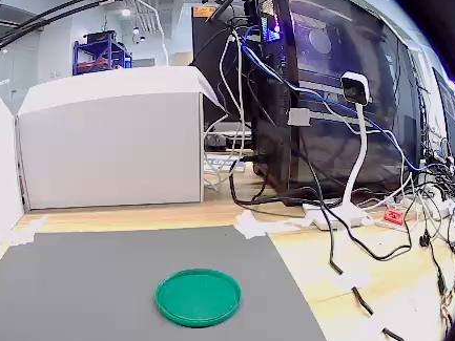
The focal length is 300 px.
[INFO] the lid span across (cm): 8.5
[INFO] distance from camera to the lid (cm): 28.8
